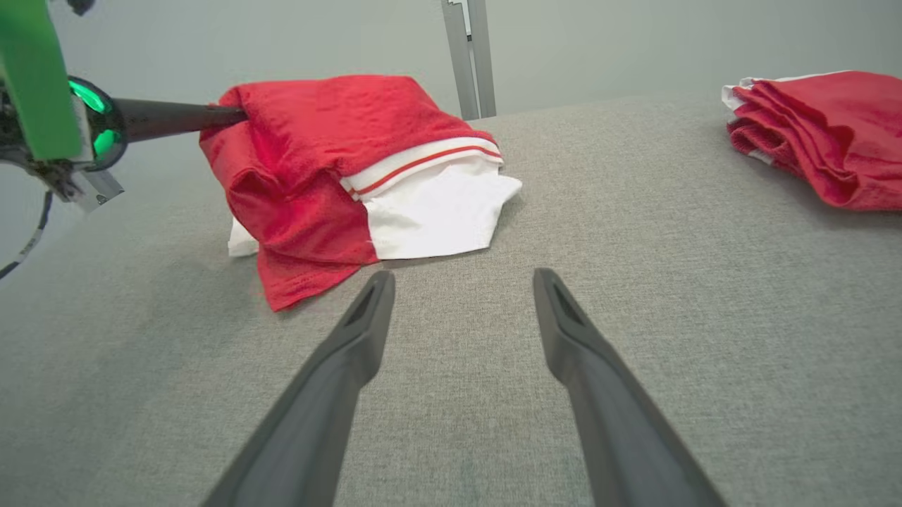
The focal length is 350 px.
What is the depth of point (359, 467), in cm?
17.6
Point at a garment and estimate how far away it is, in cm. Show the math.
Location: (361, 180)
Edge pixels: (334, 78), (388, 258)
Apparent size = sqrt((388 - 334)^2 + (258 - 78)^2) = 188 px
Real size ≈ 14.6 cm
Depth = focal length * real size / apparent size = 350 * 14.6 / 188 = 27.2 cm
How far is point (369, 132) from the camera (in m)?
0.255
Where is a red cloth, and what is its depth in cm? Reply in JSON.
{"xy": [822, 120], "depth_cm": 22.3}
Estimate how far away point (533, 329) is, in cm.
20.3
